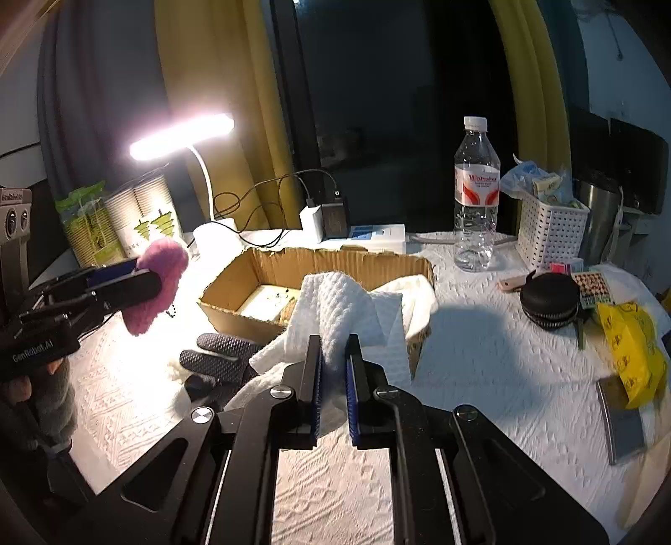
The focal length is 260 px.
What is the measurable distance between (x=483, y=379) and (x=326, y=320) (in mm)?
195

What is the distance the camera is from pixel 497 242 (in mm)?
406

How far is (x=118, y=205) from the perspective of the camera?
1.210 feet

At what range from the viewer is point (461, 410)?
0.214 ft

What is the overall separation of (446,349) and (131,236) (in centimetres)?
57.2

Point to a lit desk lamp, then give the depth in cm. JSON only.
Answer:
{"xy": [180, 134], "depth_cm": 27.0}

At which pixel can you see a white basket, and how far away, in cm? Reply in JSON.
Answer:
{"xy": [549, 226], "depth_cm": 27.0}

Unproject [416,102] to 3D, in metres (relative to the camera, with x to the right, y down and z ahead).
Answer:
(0.266, -0.543, 0.655)

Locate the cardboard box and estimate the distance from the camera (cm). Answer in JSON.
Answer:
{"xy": [336, 262], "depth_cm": 33.2}

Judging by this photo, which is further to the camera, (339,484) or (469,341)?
(469,341)

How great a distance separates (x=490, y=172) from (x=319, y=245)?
0.991 feet

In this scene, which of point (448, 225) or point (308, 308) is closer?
point (308, 308)

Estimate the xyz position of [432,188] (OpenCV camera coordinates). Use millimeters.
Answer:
(340, -289, 797)

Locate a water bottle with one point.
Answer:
(475,193)

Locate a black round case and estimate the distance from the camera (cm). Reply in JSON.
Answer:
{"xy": [549, 297], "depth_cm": 22.1}

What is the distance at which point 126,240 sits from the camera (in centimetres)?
40.3

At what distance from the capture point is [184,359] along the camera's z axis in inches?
8.91

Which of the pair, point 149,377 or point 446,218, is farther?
point 446,218

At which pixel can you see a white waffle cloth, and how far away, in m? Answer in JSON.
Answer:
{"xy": [336, 305], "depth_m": 0.122}

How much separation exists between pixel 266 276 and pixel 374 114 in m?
0.632

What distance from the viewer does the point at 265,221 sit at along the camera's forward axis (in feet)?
2.305

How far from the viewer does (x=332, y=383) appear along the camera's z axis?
4.16 inches

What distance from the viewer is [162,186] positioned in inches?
16.47
